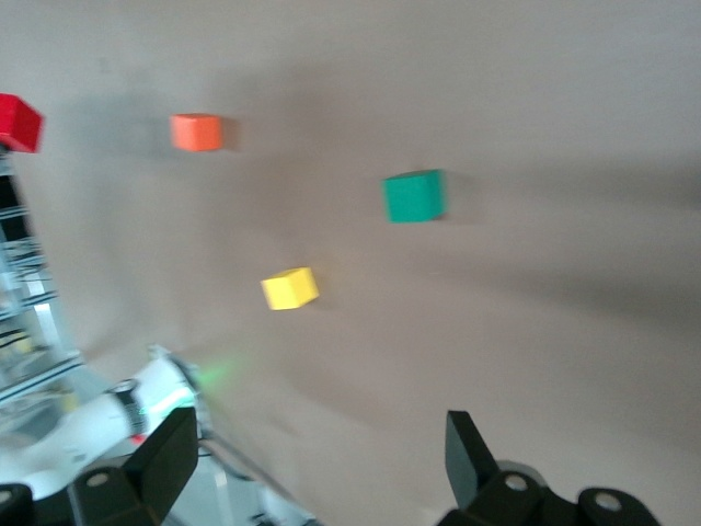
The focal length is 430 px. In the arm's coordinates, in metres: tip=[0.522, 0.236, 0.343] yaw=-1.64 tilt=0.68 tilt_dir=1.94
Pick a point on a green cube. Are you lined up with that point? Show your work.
Green cube: pixel (414, 197)
Where the gripper would land if lowered vertically: (542, 217)
Error right in the picture ~ -0.120 m
Error up in the picture ~ 0.014 m
Picture right, in the arm's axes = (cos(yaw), sin(yaw)) = (cos(-1.64), sin(-1.64)) = (-0.069, -0.998)
Picture up, in the arm's axes = (-sin(yaw), cos(yaw)) = (0.998, -0.069)
Move = error right * picture right + error up * picture up = -0.120 * (-0.069, -0.998) + 0.014 * (0.998, -0.069) = (0.022, 0.119) m
Goal = tip + move = (0.522, 0.236) + (0.022, 0.119) = (0.544, 0.355) m
Distance to move = sqrt(0.022**2 + 0.119**2) = 0.121 m
Lined up (within 0.02 m)? 0.121 >= 0.02, so no
